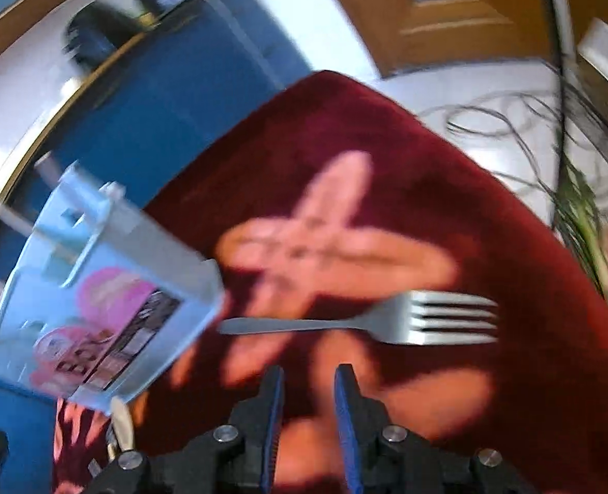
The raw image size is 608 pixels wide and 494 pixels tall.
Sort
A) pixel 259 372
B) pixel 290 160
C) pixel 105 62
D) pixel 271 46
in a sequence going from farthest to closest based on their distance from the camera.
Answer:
pixel 271 46, pixel 105 62, pixel 290 160, pixel 259 372

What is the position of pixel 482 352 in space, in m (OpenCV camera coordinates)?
(0.072, 0.040, 0.108)

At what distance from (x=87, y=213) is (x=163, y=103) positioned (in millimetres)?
765

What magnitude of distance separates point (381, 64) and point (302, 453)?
1.56m

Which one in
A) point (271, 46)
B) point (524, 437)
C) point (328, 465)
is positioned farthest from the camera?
point (271, 46)

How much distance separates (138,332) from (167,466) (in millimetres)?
159

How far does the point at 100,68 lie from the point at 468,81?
1293mm

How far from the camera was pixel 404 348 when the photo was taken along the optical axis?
128 millimetres

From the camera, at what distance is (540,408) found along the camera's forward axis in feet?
0.27

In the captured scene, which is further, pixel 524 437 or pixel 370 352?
pixel 370 352

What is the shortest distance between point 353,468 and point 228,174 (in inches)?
12.19

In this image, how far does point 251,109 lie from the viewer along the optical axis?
109.1 cm

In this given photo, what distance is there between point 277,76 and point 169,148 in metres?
0.64

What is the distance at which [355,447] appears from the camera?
0.07 metres

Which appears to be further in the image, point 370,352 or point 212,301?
point 212,301

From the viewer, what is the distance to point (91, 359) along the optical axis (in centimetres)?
18.8

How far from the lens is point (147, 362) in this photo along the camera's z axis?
8.46 inches

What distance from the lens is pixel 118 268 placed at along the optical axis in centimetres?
17.0

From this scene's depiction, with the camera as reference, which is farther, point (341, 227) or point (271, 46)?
point (271, 46)

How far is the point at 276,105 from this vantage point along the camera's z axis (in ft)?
1.21

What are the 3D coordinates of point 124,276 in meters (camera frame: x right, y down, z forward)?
(-0.111, 0.015, 0.174)

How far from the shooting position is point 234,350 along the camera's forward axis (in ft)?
0.61

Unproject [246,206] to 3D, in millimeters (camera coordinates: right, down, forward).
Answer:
(-49, -36, 270)
